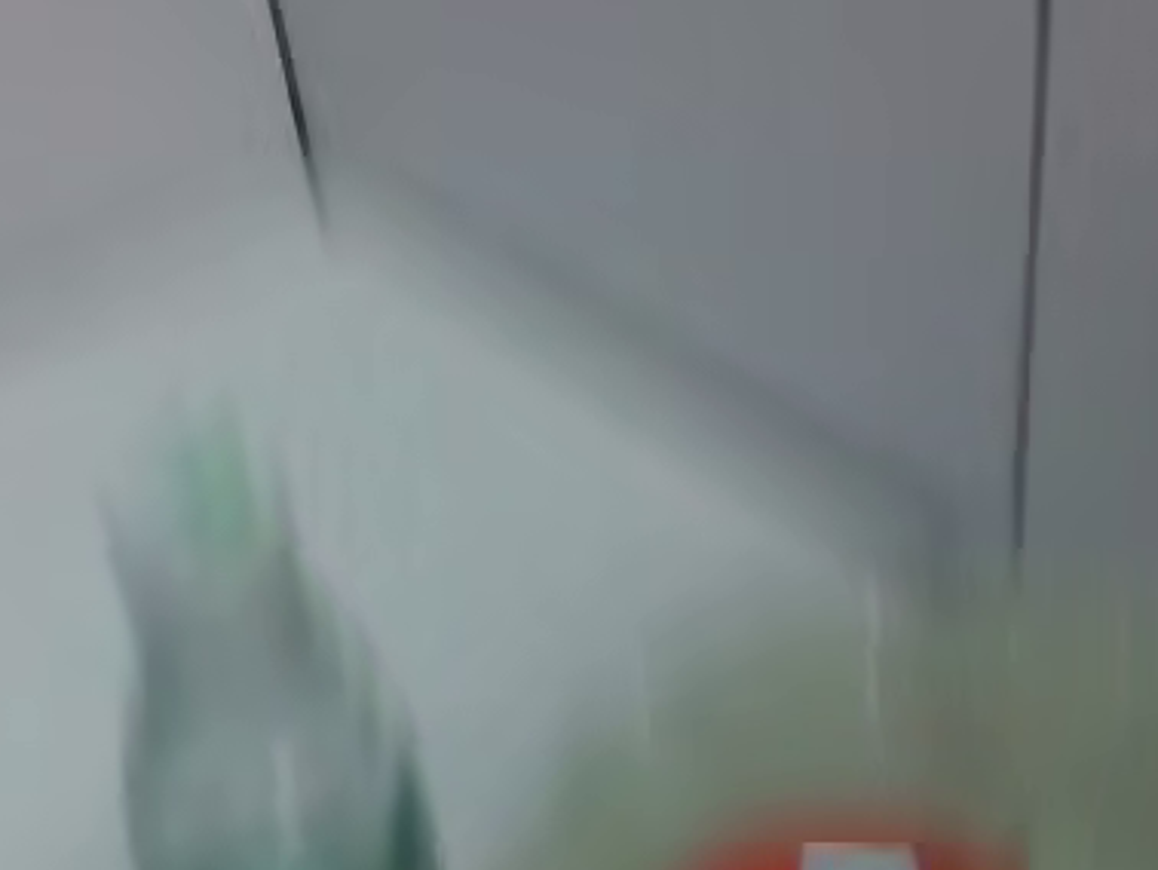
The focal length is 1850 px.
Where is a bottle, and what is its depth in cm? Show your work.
Pixel: (280, 834)
Opposite edges: (133, 841), (413, 774)
Size in pixels = √((413 - 133)² + (841 - 774)²) = 288 px
True size ≈ 5.5 cm
Distance = focal length × true size / size in pixels = 1850 × 5.5 / 288 = 35.3 cm
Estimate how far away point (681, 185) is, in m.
0.596
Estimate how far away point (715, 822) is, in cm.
44.9
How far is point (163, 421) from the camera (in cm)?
67.7
